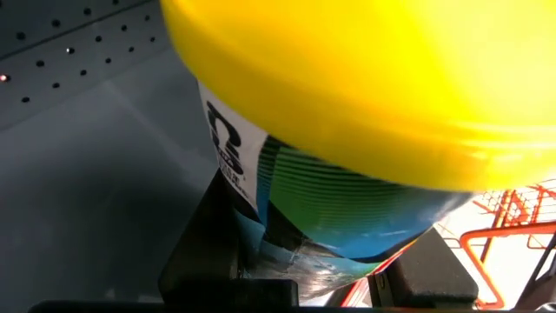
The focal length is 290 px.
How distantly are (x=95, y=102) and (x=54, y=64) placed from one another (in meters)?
0.039

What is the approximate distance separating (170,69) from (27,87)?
115mm

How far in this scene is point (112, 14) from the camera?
0.239m

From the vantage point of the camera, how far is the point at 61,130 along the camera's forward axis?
0.746ft

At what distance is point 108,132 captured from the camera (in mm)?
237

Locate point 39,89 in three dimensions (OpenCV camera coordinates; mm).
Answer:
(-192, -57, 227)

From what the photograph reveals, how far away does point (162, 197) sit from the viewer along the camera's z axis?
223 mm

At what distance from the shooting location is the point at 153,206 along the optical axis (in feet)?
0.716

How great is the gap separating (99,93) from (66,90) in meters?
0.024

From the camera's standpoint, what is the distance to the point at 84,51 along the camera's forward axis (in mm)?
238

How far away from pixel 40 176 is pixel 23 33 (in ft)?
0.341

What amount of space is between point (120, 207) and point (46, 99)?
0.374 ft

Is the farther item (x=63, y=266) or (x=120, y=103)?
(x=120, y=103)

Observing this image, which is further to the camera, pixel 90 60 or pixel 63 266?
pixel 90 60

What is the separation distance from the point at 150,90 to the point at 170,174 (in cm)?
9.1

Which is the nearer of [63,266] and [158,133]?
[63,266]

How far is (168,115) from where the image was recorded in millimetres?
260

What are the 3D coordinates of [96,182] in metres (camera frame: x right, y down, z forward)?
(-0.137, 0.017, 0.214)

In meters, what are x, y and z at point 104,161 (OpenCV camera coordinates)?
(-0.137, 0.001, 0.223)

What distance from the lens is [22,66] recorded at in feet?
0.697

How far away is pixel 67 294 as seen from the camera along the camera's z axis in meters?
0.177
